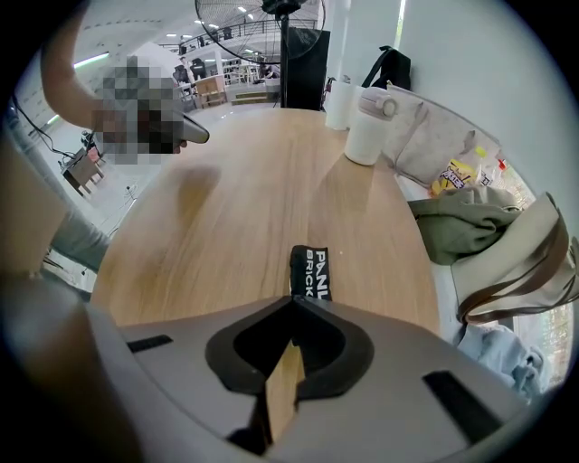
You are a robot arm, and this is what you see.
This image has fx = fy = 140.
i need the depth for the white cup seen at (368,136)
0.186 m
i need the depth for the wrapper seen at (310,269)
0.129 m
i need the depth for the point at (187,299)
0.109 m
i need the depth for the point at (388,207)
0.180 m
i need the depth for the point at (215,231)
0.151 m
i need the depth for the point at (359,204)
0.179 m
